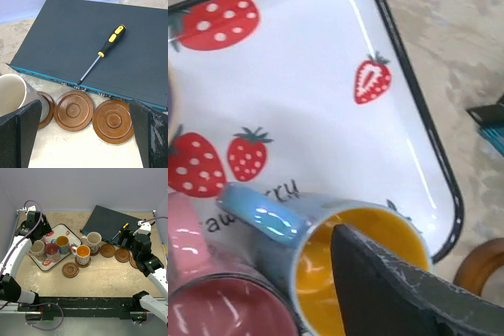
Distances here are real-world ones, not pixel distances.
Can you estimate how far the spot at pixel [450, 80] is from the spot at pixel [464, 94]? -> The vector from the spot at pixel [464, 94] to the spot at pixel [450, 80] has a length of 0.7 inches.
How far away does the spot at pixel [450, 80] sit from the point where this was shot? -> The camera sees the spot at pixel [450, 80] at a depth of 16.7 inches.
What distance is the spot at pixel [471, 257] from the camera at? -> The z-distance from the camera to the spot at pixel [471, 257] is 17.0 inches.
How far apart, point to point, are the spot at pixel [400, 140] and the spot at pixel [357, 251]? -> The 3D distance between the spot at pixel [400, 140] and the spot at pixel [357, 251] comes to 11.3 inches.
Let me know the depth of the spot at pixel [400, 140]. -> Measured from the camera, the spot at pixel [400, 140] is 15.8 inches away.
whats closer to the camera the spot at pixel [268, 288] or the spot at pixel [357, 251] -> Weighing the spot at pixel [268, 288] against the spot at pixel [357, 251] for camera distance, the nearer is the spot at pixel [357, 251].
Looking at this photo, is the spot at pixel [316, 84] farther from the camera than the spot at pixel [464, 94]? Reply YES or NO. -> NO
